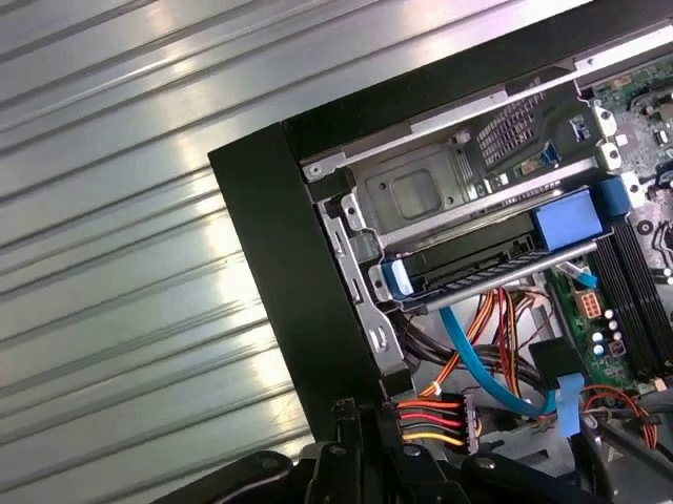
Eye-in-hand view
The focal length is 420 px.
In this image, is the disk at (473,261) over 25 centimetres away from the camera? Answer yes or no.
no

Give me the direct distance from the surface at (168,206) to the disk at (473,261). Answer in centimeters. Use a full sentence.
In the real scene, the surface at (168,206) and the disk at (473,261) are separated by 27.3 centimetres, point to point.

distance from camera to the surface at (651,221) (centimeters)? Use a full sentence.
The camera is separated from the surface at (651,221) by 32.9 centimetres.

What's the depth of the surface at (44,212) in this frame (centimeters)? Use a full sentence.
In camera coordinates, the surface at (44,212) has a depth of 36.7 centimetres.

depth of the surface at (325,67)
Answer in centimeters. Tell me briefly.
The surface at (325,67) sits 35.4 centimetres from the camera.

Which is the more faraway one, the surface at (243,383) or the surface at (518,77)? Use a full sentence.
Seen from the camera, of the surface at (243,383) and the surface at (518,77) the further one is the surface at (243,383).

From the camera, how far is the surface at (607,403) (centimeters)? Tell me briefly.
The depth at the surface at (607,403) is 32.6 centimetres.

I'd like the distance from the camera to the surface at (168,206). Answer in centimeters. Use a full sentence.
From where the picture was taken, the surface at (168,206) is about 36.3 centimetres away.

